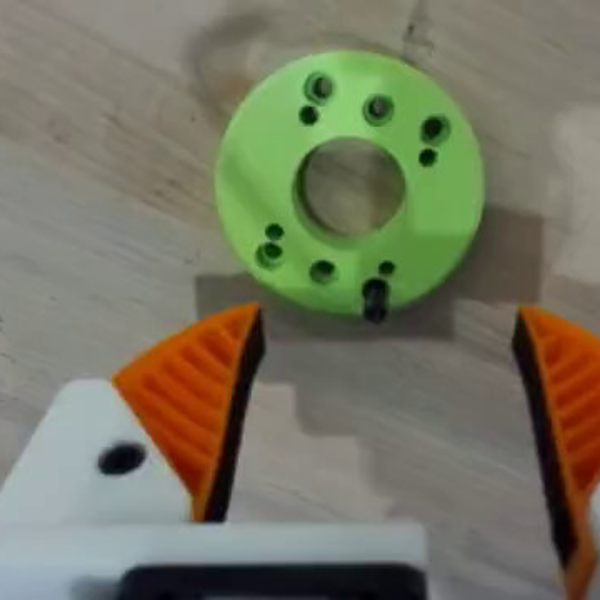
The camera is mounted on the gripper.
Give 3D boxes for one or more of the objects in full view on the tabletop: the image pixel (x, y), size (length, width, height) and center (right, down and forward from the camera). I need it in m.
- green ring: [387, 102]; [0.086, 0.085, 0.020]; [0.017, -0.040, 0.209] m

